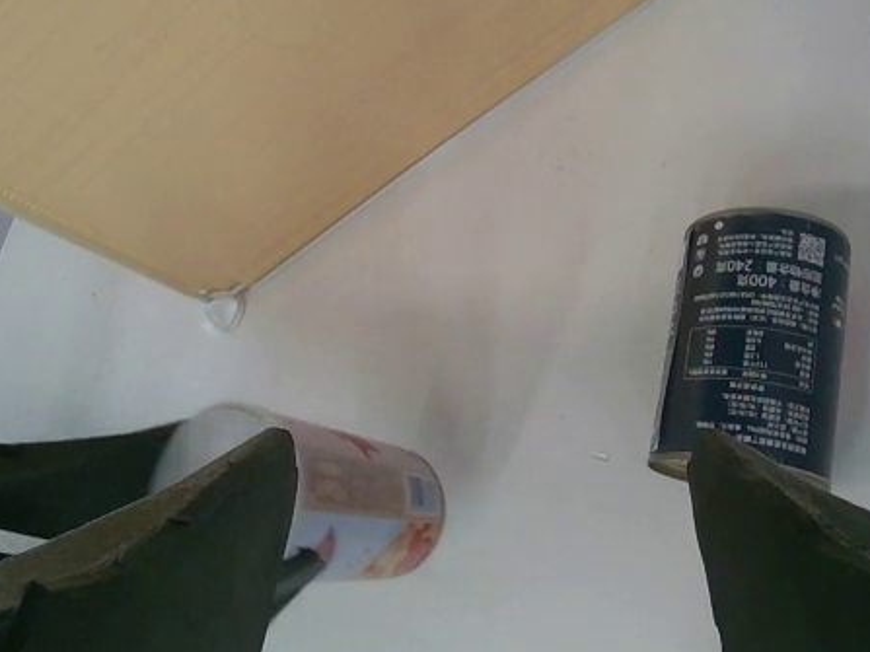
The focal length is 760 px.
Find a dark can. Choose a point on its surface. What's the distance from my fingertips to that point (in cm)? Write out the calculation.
Where the fingertips would meet: pixel (491, 443), depth ≈ 14.9 cm
Dark can: pixel (752, 372), depth ≈ 29.4 cm
Ahead = object depth − fingertip depth = 29.4 − 14.9 = 14.5 cm
Right of the fingertips ≈ 9.9 cm
Down from the fingertips ≈ -1.1 cm
Straight-line distance = √(ahead² + right² + down²) = √(14.5² + 9.9² + (-1.1)²) = 17.6 cm
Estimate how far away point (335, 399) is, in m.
0.478
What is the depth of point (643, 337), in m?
0.397
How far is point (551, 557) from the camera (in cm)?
38.2
